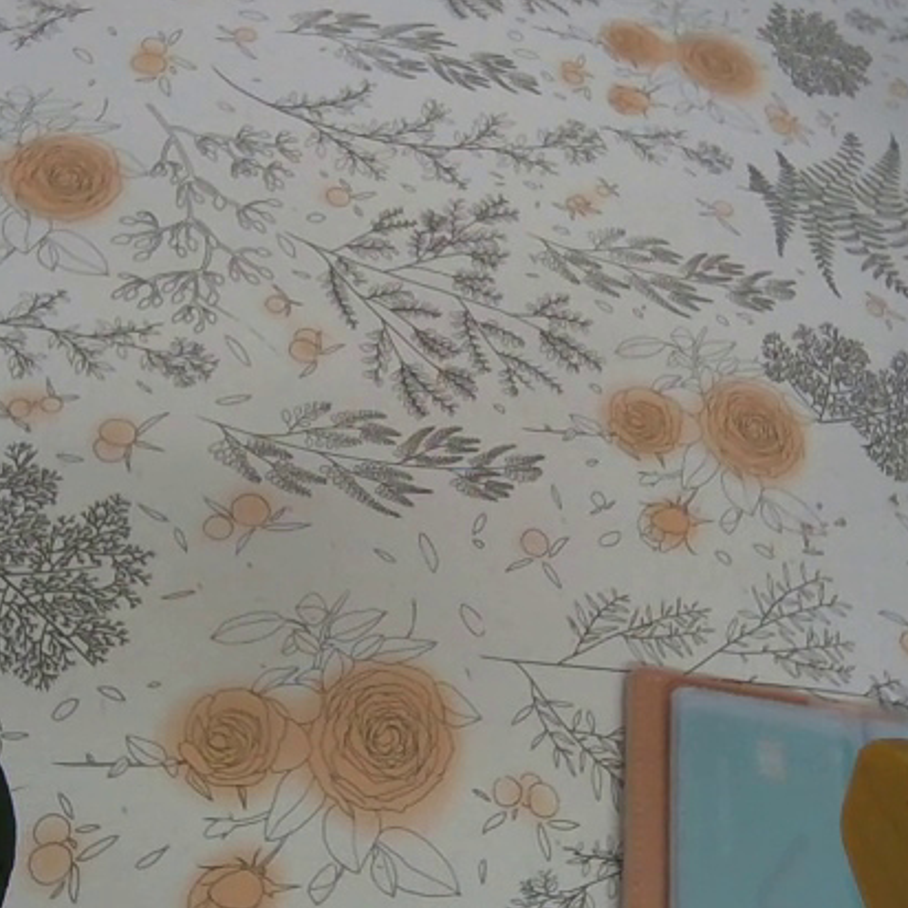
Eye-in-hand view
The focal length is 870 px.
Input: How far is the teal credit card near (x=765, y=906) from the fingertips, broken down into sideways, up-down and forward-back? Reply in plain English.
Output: That's 3.8 inches right, 5.5 inches down and 3.7 inches forward.
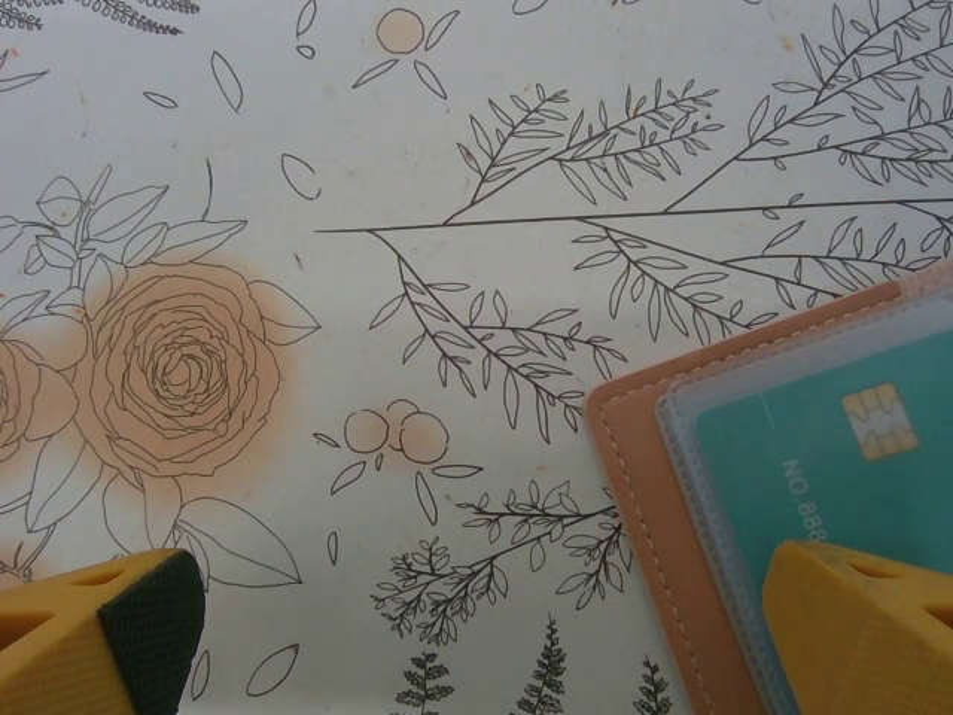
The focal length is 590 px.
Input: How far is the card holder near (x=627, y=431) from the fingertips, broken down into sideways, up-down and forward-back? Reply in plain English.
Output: That's 1.0 inches right, 0.6 inches up and 0.7 inches forward.
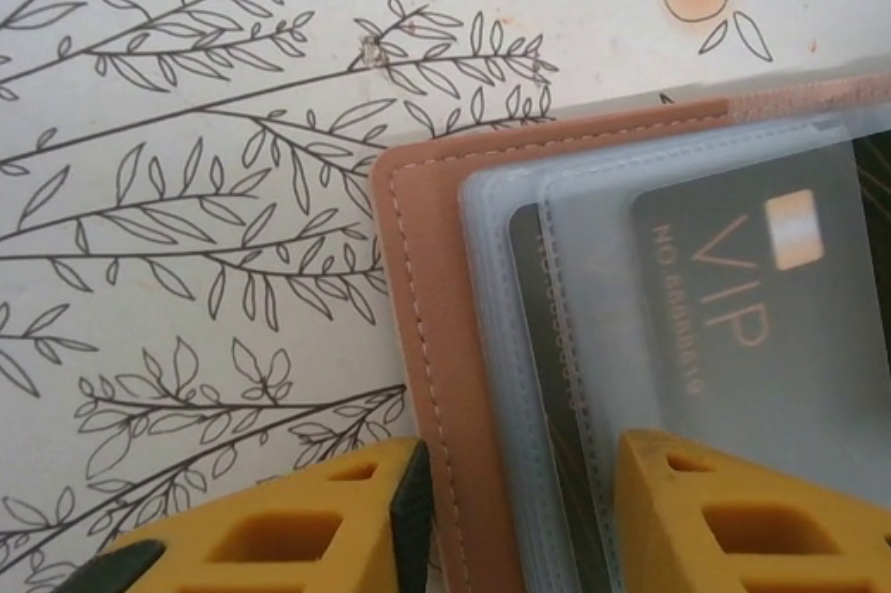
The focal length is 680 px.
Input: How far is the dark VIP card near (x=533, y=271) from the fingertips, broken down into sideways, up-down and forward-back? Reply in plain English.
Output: That's 0.1 inches right, 1.0 inches up and 0.4 inches forward.
